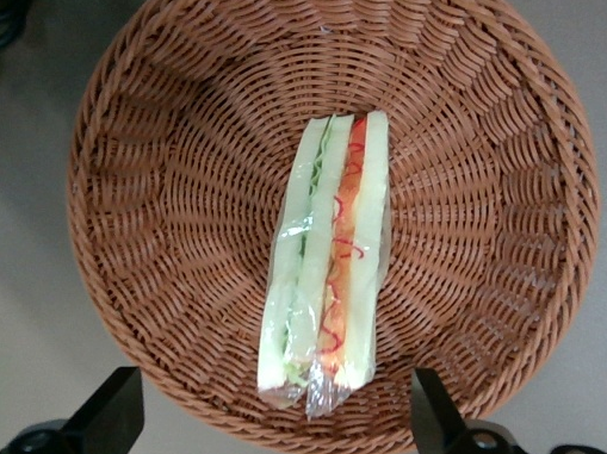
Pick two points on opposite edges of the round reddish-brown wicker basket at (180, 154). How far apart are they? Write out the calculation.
Real size ≈ 28.9 cm
Opposite edges: (68, 198), (599, 198)
Apparent size = 599 − 68 = 531 px
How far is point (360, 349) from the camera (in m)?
0.20
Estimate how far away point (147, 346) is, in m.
0.29
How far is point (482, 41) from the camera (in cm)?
22.6
